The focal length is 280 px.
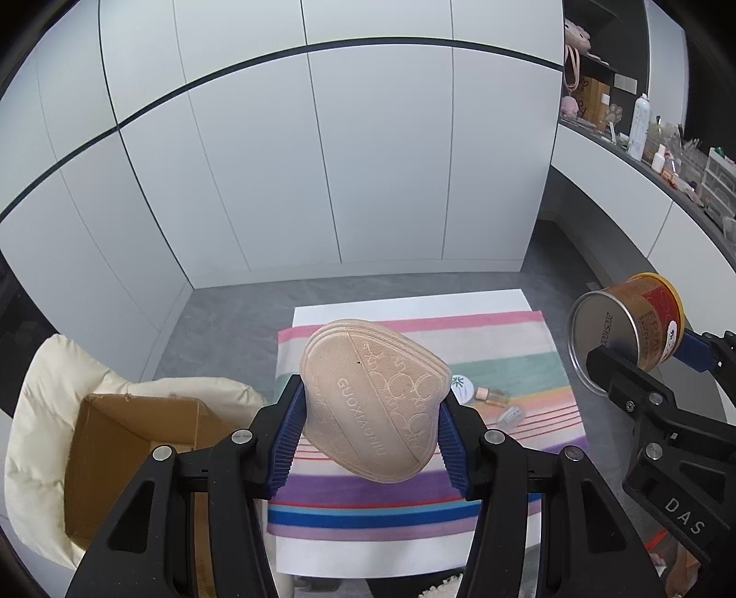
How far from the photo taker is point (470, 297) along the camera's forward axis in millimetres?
615

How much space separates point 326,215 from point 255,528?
45.49 inches

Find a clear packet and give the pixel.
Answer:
[510, 417]

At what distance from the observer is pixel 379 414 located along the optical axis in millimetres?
99

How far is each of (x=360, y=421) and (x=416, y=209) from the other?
109.6 centimetres

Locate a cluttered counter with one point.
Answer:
(652,155)

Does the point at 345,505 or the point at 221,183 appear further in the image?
the point at 221,183

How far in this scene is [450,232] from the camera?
1155mm

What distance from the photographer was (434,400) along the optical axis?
9.8cm

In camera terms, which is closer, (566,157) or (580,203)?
(566,157)

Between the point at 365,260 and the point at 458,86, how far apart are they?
0.85 metres

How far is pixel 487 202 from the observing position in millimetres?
1029

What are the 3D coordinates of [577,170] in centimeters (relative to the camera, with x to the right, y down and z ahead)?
(74.0, -49.1, 69.9)

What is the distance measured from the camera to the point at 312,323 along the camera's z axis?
23.63 inches

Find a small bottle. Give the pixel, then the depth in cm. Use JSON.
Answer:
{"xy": [491, 396], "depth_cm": 45.3}

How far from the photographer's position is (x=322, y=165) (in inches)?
37.04

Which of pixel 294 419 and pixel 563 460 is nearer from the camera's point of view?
pixel 563 460

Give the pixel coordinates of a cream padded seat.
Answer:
(50, 415)

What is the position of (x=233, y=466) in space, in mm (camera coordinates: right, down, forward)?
(-35, 41, 61)

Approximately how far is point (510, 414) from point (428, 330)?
23.6 cm

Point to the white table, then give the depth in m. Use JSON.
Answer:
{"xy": [414, 304], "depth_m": 0.616}

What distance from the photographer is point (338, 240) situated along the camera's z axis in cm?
120.6

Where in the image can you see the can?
(621, 330)
